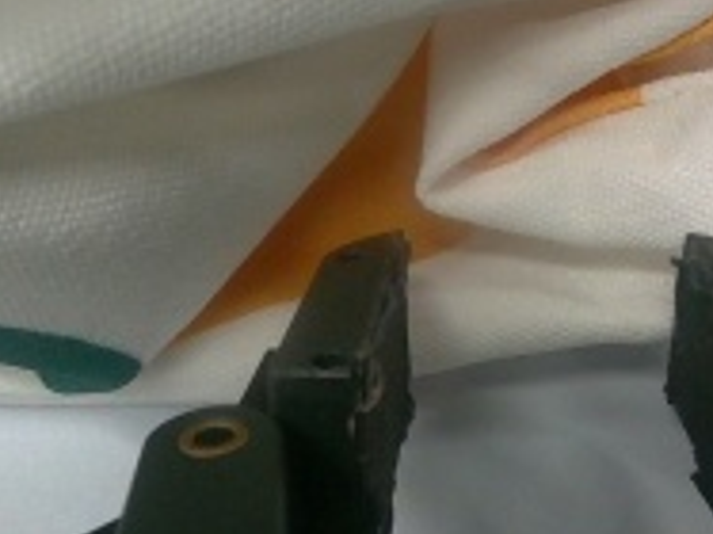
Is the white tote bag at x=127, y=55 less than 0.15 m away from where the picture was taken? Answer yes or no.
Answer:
Yes
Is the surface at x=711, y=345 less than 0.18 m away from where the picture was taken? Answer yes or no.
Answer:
Yes
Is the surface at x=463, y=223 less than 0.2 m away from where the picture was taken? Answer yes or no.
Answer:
Yes
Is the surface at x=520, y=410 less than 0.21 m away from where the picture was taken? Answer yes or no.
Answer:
Yes
